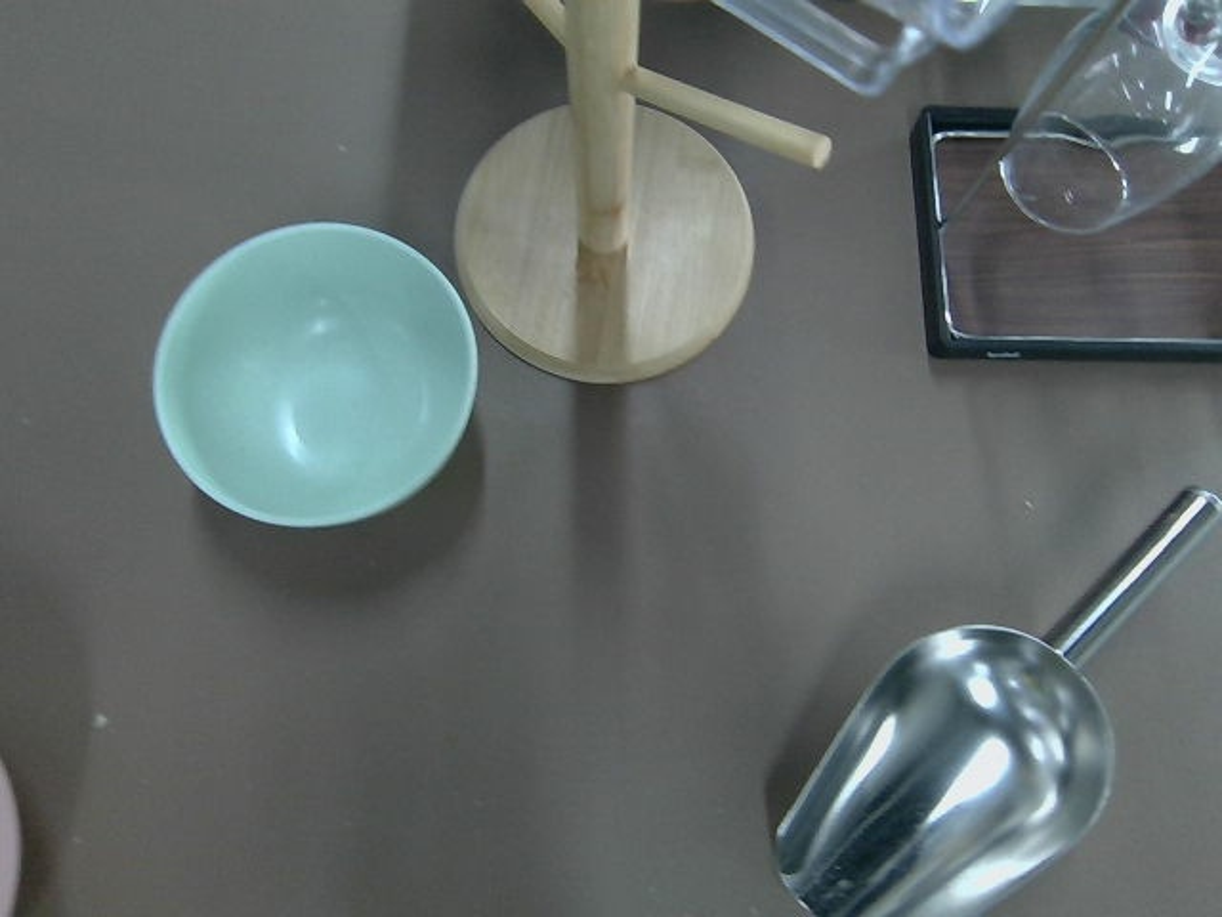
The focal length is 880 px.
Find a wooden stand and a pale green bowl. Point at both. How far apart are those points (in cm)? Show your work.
Wooden stand: at (604, 237), depth ≈ 42.1 cm
Pale green bowl: at (316, 362), depth ≈ 41.8 cm
Offset in the image plane ≈ 14.9 cm
Depth offset = 42.1 - 41.8 = 0.3 cm
Total distance = √(offset in the image plane² + depth offset²) = √(14.9² + 0.3²) = 14.9 cm
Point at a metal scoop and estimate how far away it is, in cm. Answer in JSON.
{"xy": [965, 772], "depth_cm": 36.6}
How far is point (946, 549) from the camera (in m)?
0.414
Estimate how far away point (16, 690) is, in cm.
39.0
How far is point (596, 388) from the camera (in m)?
0.431
